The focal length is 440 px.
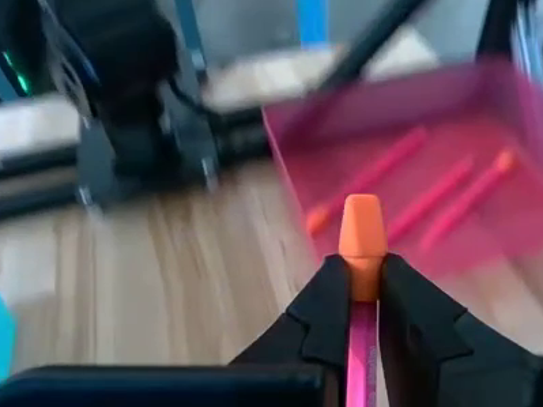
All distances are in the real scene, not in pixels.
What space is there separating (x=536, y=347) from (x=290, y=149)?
270 mm

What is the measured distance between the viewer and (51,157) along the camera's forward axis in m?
0.46

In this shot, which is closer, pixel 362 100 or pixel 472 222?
pixel 472 222

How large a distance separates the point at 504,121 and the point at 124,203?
1.247ft

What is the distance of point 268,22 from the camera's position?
220.7cm

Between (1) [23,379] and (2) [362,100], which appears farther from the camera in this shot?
(2) [362,100]

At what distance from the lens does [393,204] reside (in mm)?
382

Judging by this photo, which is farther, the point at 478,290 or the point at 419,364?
the point at 478,290

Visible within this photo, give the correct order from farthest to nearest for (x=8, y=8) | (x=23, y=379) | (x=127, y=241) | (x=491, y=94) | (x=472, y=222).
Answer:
(x=8, y=8) > (x=491, y=94) > (x=127, y=241) > (x=472, y=222) > (x=23, y=379)

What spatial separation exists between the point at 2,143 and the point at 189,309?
0.30m

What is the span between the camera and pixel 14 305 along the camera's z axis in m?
0.36

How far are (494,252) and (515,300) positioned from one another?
38 mm

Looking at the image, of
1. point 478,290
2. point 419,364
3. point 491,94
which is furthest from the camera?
point 491,94

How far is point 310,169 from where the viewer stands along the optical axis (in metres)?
0.42

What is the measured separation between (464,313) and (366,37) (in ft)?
1.16

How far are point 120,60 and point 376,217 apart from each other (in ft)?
0.96

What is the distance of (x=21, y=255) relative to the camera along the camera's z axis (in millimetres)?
396

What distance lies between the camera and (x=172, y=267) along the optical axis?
37.0 cm

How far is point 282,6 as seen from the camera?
7.578 ft

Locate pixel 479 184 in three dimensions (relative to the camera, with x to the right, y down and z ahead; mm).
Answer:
(191, -17, 384)

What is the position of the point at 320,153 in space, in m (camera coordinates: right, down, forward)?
(0.049, -0.050, 0.437)

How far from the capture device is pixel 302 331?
2.66 inches

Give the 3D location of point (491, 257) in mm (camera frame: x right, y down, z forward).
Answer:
(174, 43, 329)
